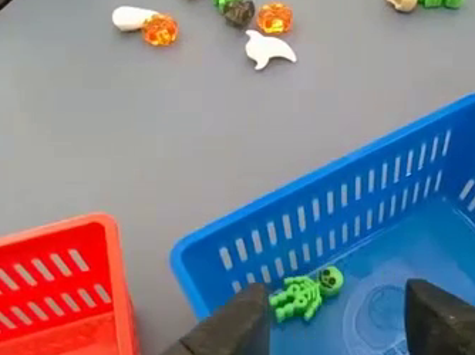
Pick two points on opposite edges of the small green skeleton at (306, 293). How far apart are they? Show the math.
Actual size ≈ 1.8 cm
Edge pixels: (302, 276), (313, 316)
Size in pixels = sqrt((313 - 302)^2 + (316 - 276)^2) = 41 px
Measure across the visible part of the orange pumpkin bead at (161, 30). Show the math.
Actual size ≈ 2.3 cm
Edge pixels: (141, 30), (177, 30)
Size in pixels = 177 - 141 = 36 px
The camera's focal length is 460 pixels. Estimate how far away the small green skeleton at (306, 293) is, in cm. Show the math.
Distance = focal length * actual size / size in pixels = 460 * 1.8 / 41 = 20.2 cm
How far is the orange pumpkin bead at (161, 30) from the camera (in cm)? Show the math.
Distance = focal length * actual size / size in pixels = 460 * 2.3 / 36 = 29.4 cm
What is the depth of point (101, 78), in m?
0.296
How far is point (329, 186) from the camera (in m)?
0.186
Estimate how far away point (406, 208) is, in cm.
23.0
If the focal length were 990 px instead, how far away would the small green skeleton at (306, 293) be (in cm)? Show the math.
Distance = focal length * actual size / size in pixels = 990 * 1.8 / 41 = 43.5 cm
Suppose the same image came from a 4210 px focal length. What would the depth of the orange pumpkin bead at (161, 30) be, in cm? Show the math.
Distance = focal length * actual size / size in pixels = 4210 * 2.3 / 36 = 269.0 cm
